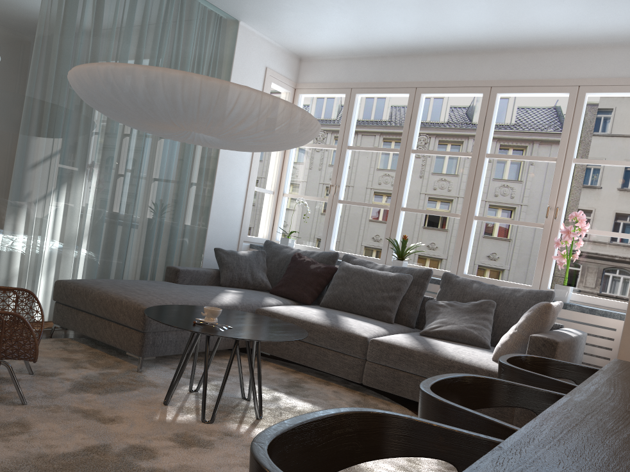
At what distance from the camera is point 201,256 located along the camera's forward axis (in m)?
5.23

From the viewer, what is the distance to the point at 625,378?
1.89 meters

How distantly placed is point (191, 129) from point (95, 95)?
1.70 ft

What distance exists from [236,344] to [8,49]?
2449 millimetres

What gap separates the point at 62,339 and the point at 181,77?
2.11 metres

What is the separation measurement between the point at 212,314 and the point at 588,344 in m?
2.81

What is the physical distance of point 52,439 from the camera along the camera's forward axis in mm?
2205

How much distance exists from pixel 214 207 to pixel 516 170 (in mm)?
57157

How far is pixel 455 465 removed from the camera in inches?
39.4

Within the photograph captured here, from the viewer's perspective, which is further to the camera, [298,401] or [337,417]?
[298,401]

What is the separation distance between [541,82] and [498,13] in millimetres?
757

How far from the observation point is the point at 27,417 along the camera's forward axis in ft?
7.81

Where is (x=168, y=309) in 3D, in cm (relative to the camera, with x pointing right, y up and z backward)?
(-78, -39, -299)

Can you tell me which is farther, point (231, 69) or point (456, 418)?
point (231, 69)

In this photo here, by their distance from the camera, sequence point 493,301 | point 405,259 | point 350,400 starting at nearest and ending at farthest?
point 350,400
point 493,301
point 405,259

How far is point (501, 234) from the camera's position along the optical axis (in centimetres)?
5808

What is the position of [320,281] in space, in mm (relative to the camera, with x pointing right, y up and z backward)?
(42, -378, -4673)

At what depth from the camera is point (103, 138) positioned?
4259 millimetres

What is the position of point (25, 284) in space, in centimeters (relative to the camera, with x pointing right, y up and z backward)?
(-200, -34, -388)

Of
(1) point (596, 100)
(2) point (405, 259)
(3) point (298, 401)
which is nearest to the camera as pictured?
(3) point (298, 401)

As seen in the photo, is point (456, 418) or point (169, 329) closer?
point (456, 418)

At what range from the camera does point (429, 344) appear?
3.52 m

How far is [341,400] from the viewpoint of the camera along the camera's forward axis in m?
3.43
